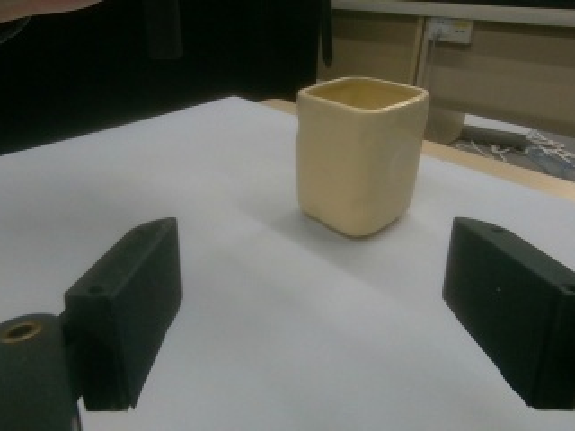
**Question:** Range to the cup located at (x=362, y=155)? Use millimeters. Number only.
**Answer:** 285

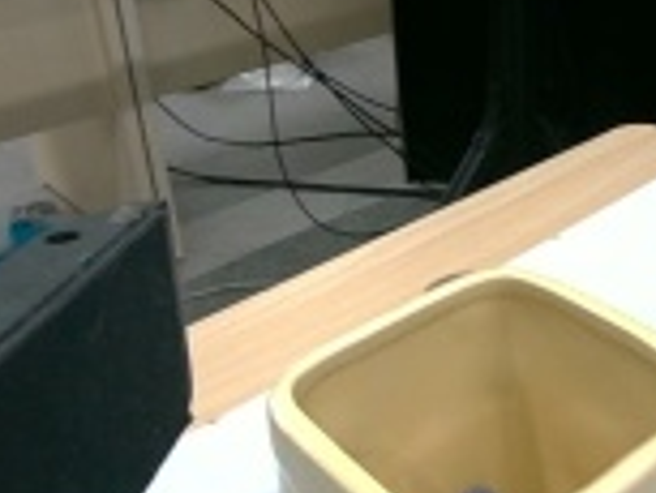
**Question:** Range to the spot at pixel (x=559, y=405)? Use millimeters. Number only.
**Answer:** 262

